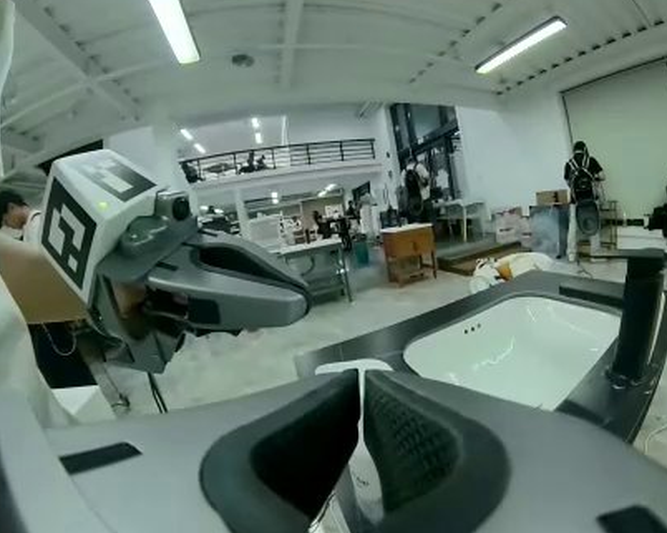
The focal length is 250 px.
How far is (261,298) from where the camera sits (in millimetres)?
152

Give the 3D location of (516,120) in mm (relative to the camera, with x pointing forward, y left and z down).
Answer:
(3401, -3312, -2654)

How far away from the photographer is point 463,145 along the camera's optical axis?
4.402m

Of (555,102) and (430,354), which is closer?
(430,354)

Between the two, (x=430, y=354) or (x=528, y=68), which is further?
(x=528, y=68)

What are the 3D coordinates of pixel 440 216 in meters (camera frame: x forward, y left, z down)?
(4.701, -2.162, -0.998)

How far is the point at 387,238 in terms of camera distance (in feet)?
11.264

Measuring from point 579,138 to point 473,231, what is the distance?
2.591 meters

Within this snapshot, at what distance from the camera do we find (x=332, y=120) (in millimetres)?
4473

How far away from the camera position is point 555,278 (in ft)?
2.095

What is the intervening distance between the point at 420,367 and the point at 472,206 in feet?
15.886

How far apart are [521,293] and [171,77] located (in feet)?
12.170

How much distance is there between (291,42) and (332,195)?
2879 millimetres

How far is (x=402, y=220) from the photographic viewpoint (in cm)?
451.1

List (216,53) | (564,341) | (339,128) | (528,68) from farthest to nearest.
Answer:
(339,128), (528,68), (216,53), (564,341)

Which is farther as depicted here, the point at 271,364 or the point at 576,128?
the point at 576,128

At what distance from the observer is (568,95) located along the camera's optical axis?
2.543 meters

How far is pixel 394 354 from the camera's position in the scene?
507mm

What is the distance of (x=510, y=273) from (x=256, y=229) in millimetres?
2961

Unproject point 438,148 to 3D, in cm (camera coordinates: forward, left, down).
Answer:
(465.8, -220.9, -249.9)

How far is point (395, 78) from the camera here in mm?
3066

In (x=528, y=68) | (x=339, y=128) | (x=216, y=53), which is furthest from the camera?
(x=339, y=128)

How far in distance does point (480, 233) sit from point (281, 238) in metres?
3.747
